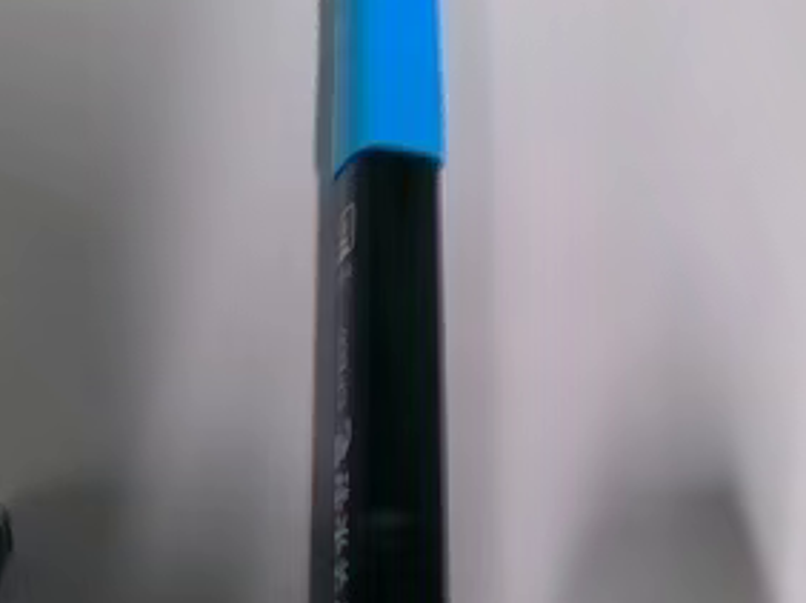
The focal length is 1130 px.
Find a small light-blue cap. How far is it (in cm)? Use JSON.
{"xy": [390, 61], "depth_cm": 10.7}
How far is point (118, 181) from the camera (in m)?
0.117
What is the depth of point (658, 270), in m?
0.125
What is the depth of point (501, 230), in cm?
12.2
